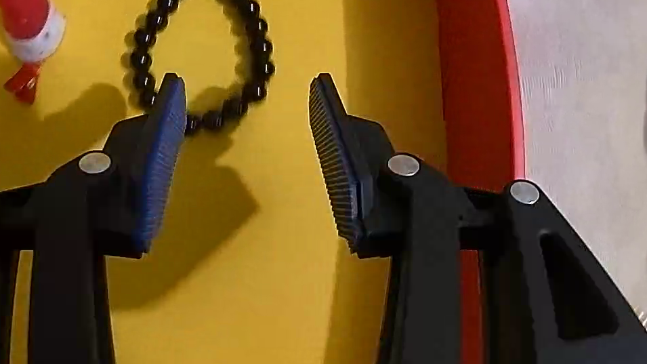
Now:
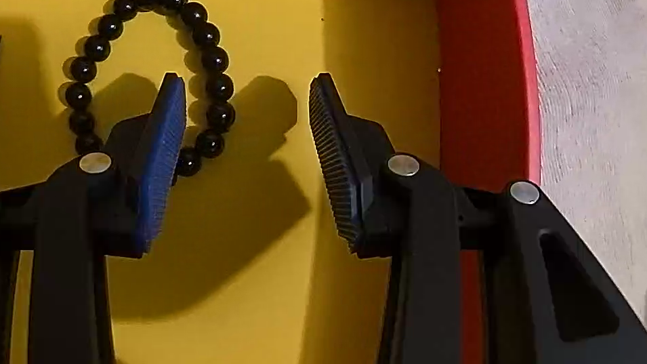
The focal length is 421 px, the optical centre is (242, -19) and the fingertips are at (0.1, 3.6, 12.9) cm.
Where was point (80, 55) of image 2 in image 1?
[141, 28]
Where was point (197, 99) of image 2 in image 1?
[243, 61]
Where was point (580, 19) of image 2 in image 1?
out of view
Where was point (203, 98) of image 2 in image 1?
[247, 59]
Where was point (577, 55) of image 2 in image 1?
[560, 28]
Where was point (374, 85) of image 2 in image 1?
[387, 55]
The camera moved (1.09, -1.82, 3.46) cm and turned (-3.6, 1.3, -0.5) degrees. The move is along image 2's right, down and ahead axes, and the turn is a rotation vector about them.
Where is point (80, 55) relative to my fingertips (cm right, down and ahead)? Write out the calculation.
Match in image 1: (141, 28)
Lens distortion: small
Without the rotation = (141, 28) rotated by (3.6, -1.3, 0.5) degrees = (131, 1)
Shift in y = 1 - 55 = -54 px
Pixels from centre = 1 - (-19) = 20 px
Depth = (focal length * move down - pixels from centre * move ahead) / shift = (421 * (-1.82) - 20 * 3.46) / (-54) = (-766.22 - 69.2) / (-54) = -835.42 / (-54) = 15.5 cm
Right of the camera ≈ -6.4 cm
Down from the camera ≈ 2.9 cm
From the fingertips = (right, down, depth) - fingertips = (-6.4, 2.9, 15.5) - (0.1, 3.6, 12.9) = (-6.5, -0.7, 2.6) cm
Between the fingers? no
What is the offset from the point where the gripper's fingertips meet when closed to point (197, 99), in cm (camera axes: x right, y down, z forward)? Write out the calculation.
Match in image 1: (243, 61)
Lens distortion: small
Without the rotation = (243, 61) rotated by (3.6, -1.3, 0.5) degrees = (233, 34)
Shift in y = 34 - 99 = -65 px
Pixels from centre = 34 - (-19) = 53 px
Depth = (focal length * move down - pixels from centre * move ahead) / shift = (421 * (-1.82) - 53 * 3.46) / (-65) = (-766.22 - 183.38) / (-65) = -949.6 / (-65) = 14.6 cm
Right of the camera ≈ -1.6 cm
Down from the camera ≈ 4.3 cm
From the fingertips = (right, down, depth) - fingertips = (-1.6, 4.3, 14.6) - (0.1, 3.6, 12.9) = (-1.7, 0.7, 1.7) cm
Between the fingers? maybe
